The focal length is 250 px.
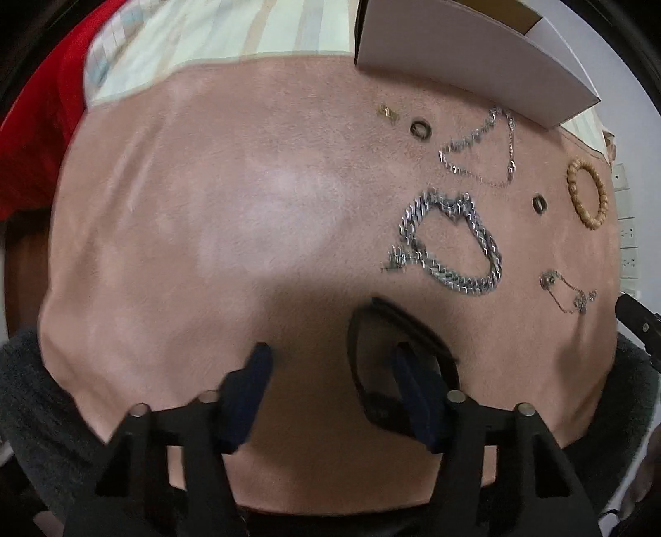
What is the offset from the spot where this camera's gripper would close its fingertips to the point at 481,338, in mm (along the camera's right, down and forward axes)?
(90, 0, 0)

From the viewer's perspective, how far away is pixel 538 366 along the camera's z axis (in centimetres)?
13.4

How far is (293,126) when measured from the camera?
4.88 inches

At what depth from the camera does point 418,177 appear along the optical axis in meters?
0.128

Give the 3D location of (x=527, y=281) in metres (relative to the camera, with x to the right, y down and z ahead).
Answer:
(0.129, 0.001, 0.132)

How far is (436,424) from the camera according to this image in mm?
66

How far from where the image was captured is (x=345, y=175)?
4.96 inches

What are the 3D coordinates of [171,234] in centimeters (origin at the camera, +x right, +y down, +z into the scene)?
(-9.1, -2.6, 12.1)

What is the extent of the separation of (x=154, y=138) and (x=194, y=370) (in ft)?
0.496

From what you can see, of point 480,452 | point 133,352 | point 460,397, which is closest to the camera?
point 480,452

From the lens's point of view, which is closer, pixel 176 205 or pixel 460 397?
pixel 460 397

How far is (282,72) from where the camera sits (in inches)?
4.83

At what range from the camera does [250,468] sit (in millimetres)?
124

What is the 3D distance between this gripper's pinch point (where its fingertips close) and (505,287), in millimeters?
112

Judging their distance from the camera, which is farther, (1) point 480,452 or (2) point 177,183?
(2) point 177,183

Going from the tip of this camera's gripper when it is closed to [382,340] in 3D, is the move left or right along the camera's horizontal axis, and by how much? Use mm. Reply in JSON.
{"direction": "right", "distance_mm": 26}

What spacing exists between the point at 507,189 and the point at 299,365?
16.9 cm

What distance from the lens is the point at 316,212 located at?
12.5 centimetres

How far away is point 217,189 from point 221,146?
2.8cm

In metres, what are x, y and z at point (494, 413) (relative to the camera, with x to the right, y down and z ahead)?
(0.057, 0.047, 0.066)

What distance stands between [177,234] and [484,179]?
0.186 meters

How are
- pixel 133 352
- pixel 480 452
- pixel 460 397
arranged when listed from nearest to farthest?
pixel 480 452 → pixel 460 397 → pixel 133 352

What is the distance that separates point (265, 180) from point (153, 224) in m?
0.073

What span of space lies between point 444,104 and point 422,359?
0.164m

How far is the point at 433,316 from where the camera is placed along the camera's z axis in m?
0.129

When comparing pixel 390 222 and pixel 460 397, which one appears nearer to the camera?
pixel 460 397

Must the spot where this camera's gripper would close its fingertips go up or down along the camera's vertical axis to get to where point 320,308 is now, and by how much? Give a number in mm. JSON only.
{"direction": "up", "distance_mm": 21}
